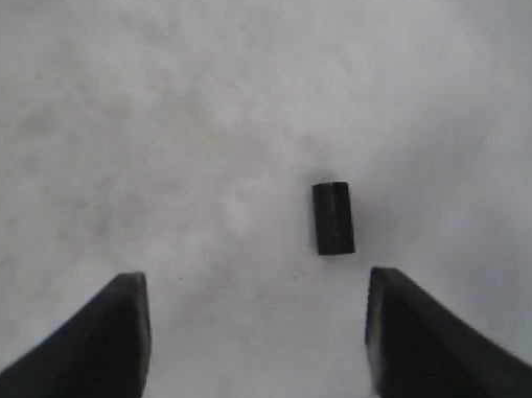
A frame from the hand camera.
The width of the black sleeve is 0.7 inches.
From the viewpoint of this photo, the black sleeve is 10.1 inches away.
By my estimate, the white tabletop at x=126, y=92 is 10.0 inches from the camera.
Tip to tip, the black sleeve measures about 1.4 inches.
